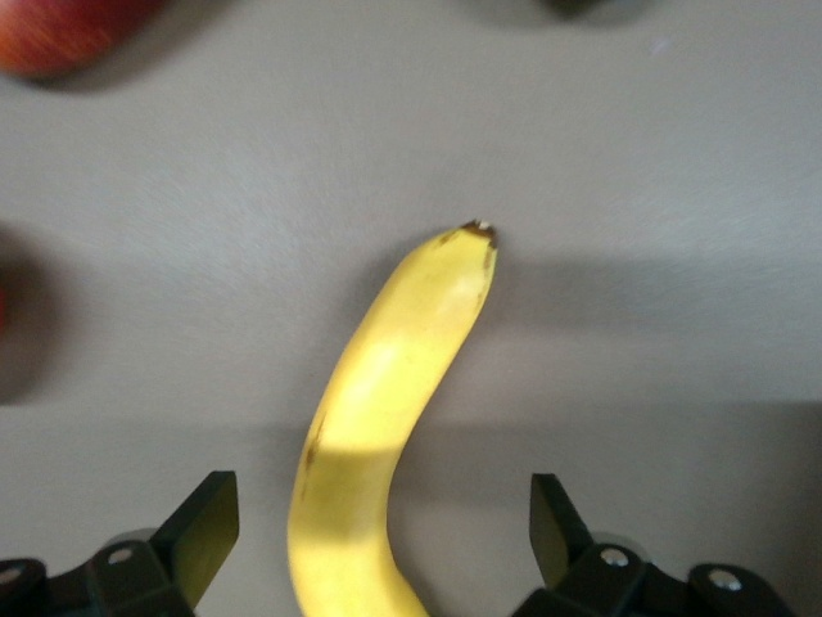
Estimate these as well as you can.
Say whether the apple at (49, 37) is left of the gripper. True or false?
true
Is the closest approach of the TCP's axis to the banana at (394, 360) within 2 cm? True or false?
false
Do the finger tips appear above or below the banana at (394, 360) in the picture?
The finger tips appear below the banana at (394, 360) in the picture.
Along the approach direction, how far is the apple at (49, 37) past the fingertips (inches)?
0.6 in from the fingertips.
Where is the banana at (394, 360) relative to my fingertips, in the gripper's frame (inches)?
Go 0.1 in to the right, 1.8 in up and 0.5 in forward.
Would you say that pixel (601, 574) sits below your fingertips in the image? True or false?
True.
